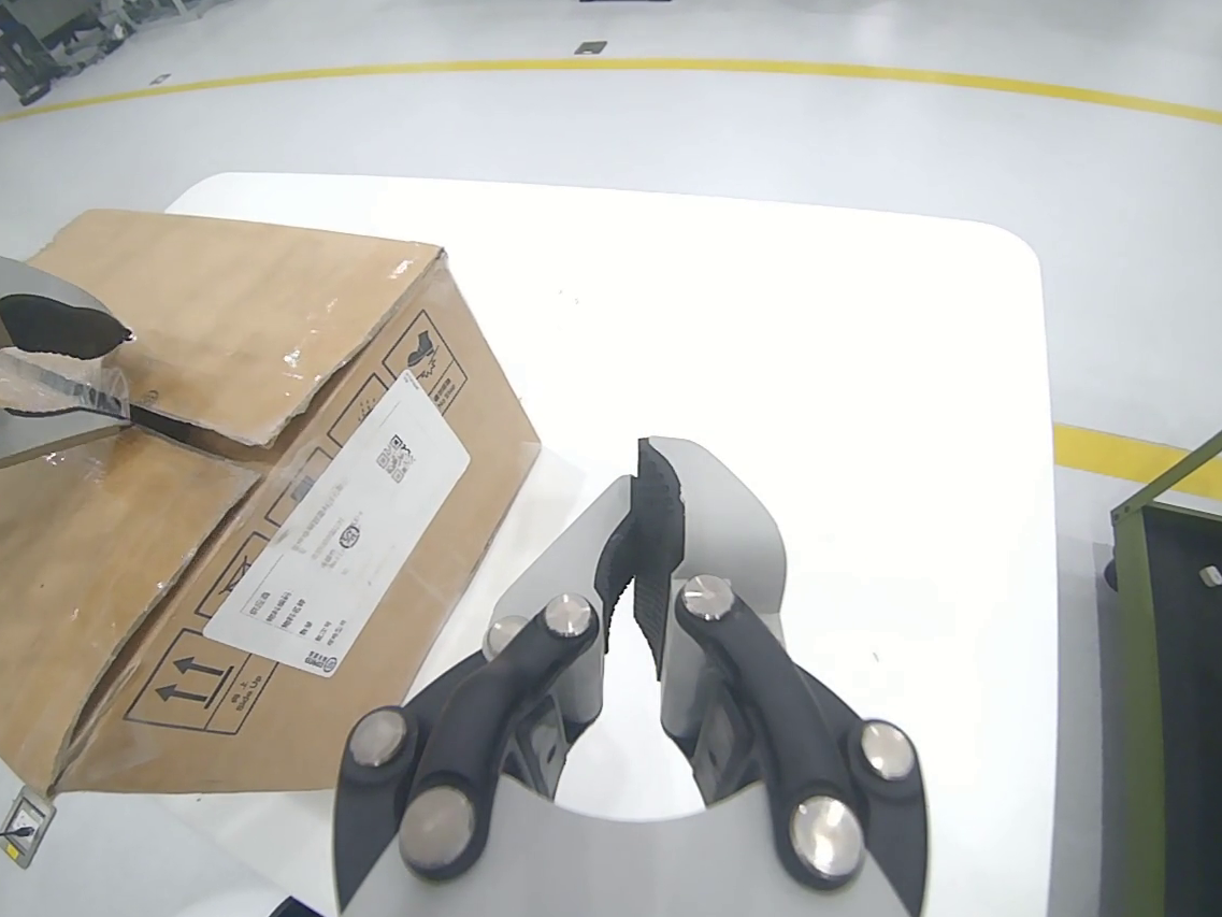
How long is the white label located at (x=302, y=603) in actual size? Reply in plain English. About 124 mm, I think.
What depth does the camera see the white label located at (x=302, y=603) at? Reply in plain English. It's 207 mm away.
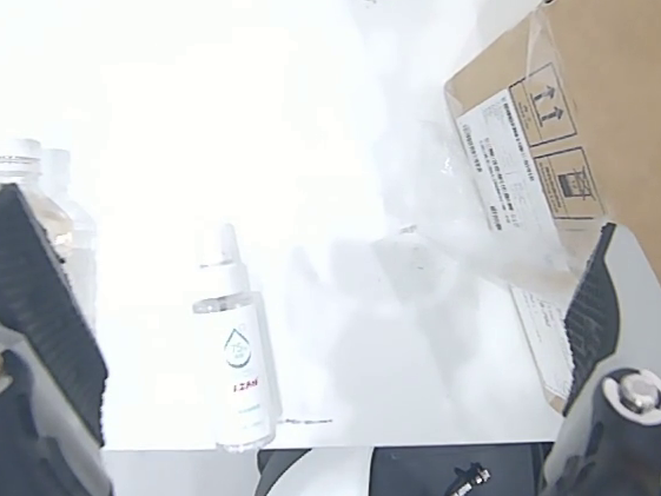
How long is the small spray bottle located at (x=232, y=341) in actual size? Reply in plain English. About 137 mm, I think.
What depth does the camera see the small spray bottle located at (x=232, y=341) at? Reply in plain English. It's 336 mm away.
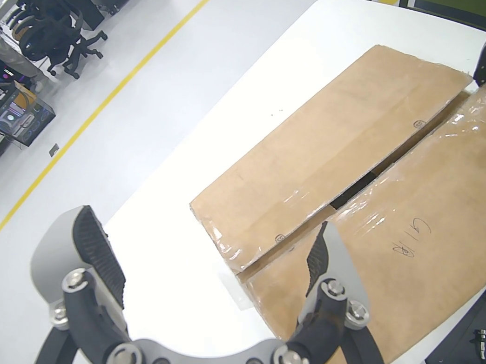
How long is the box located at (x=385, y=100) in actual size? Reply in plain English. About 308 mm, I think.
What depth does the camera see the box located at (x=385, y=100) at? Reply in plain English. It's 223 mm away.
